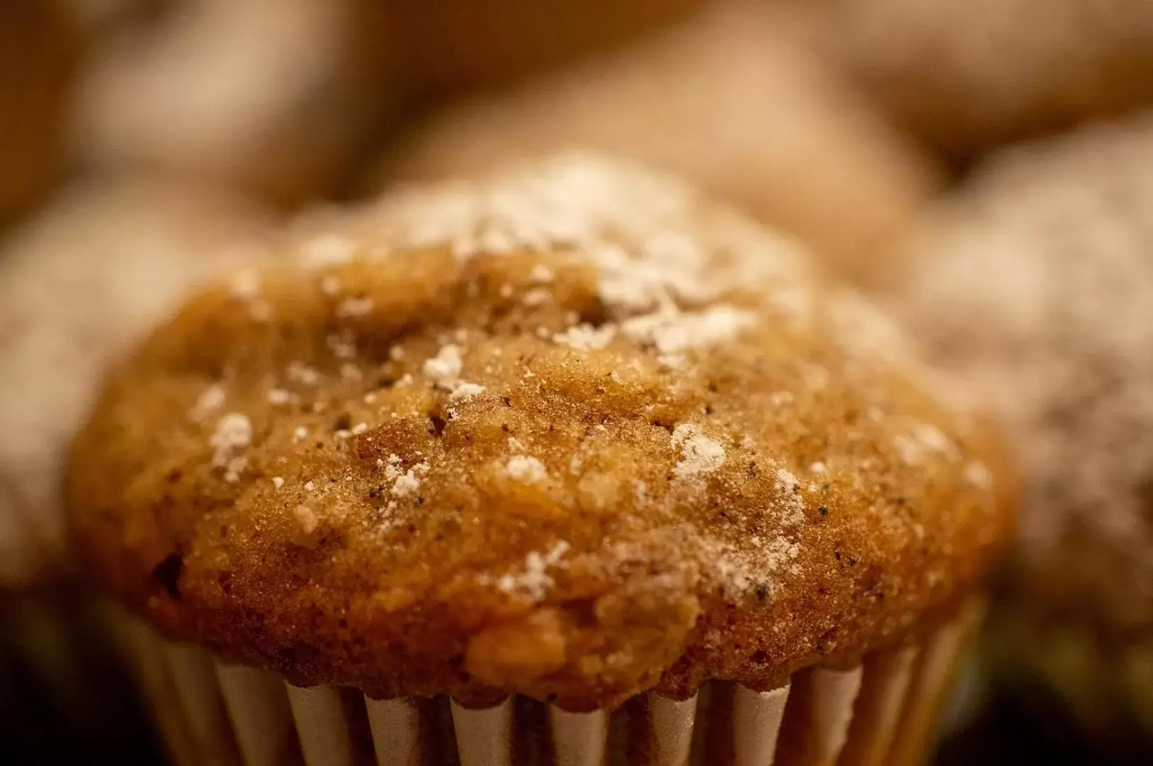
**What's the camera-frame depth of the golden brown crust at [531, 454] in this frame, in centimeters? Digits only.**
9.9

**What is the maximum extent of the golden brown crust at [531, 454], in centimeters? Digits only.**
6.8

